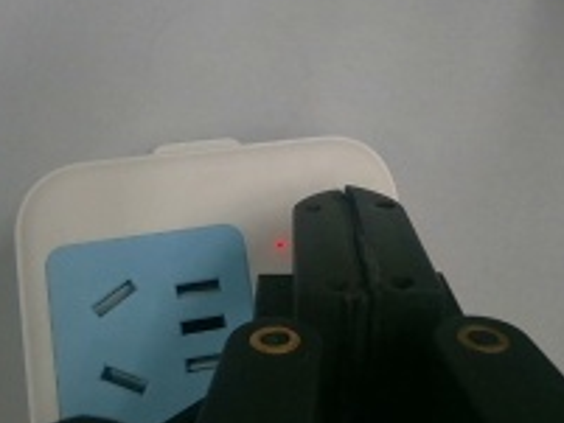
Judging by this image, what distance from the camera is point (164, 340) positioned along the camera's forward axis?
0.335 ft

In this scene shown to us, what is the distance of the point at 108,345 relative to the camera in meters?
0.10

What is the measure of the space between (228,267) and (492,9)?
0.11 meters

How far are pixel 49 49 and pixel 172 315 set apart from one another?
7.5 cm

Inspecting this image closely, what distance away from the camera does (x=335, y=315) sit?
0.07 metres

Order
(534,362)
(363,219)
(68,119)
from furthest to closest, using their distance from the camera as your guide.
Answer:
(68,119) > (363,219) > (534,362)

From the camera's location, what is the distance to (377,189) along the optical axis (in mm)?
115

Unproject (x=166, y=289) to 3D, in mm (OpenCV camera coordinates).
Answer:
(-20, 13, 104)

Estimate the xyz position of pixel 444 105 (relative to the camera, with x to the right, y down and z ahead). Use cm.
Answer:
(4.1, -2.7, 15.2)

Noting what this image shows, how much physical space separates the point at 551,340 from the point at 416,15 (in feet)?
0.29

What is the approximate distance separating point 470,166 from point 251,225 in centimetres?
6.7

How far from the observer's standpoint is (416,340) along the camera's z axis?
72mm

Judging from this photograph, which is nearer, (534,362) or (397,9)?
(534,362)

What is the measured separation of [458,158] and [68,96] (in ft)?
0.31

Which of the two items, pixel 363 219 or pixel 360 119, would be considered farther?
pixel 360 119

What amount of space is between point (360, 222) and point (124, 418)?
1.96 inches

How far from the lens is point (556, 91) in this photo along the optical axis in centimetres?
15.8

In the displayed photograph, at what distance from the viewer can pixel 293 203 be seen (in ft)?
0.36

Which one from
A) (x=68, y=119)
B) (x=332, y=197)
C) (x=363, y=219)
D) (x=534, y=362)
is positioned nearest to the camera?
(x=534, y=362)

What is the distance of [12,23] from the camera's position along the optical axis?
5.50 inches

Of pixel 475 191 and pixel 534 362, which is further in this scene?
pixel 475 191

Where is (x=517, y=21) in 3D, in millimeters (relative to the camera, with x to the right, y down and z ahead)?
(63, -51, 161)

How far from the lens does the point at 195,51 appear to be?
0.14m
